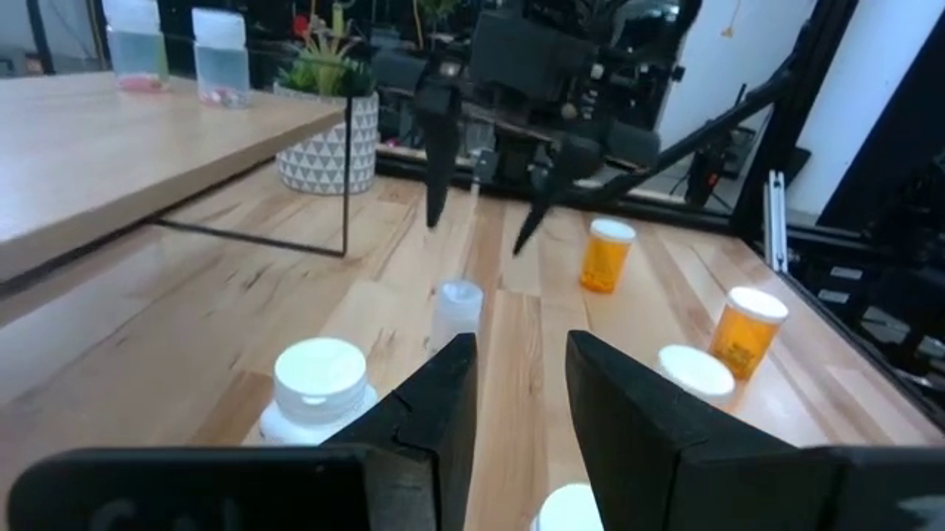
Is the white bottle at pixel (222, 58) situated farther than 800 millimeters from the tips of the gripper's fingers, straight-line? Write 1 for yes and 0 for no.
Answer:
0
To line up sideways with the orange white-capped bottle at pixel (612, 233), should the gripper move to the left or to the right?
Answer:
right
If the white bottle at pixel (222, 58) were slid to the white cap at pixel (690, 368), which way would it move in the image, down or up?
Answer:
down
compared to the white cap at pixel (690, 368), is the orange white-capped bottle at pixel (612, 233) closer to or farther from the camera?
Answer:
farther
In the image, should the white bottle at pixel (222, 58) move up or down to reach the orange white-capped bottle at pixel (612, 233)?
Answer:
down
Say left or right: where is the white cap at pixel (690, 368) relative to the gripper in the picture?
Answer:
right
